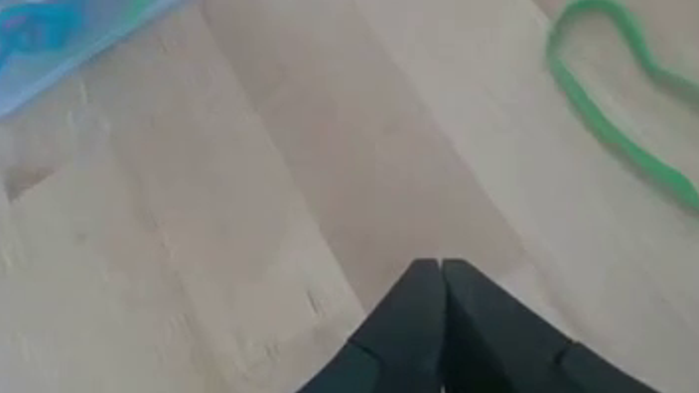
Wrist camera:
> checking depth order, pixel (414, 296) or pixel (660, 16) nearer the camera? Tell me briefly.
Depth-wise, of pixel (414, 296) and pixel (660, 16), the nearer is pixel (414, 296).
> From the camera, how far is pixel (404, 257)? Tell me briefly.
The z-distance from the camera to pixel (404, 257) is 18 centimetres.
> Would pixel (344, 320) be farther from the viewpoint than pixel (30, 217)?
no
> 40 centimetres: is pixel (320, 157) farther than that from the camera?
no
> Quick sanity check: pixel (86, 278) more than 10 centimetres out from the camera?
yes
> Between pixel (86, 278) and pixel (30, 217), what's the distance? Tell me briefly.
Taking depth into account, pixel (86, 278) and pixel (30, 217) are 4 centimetres apart.
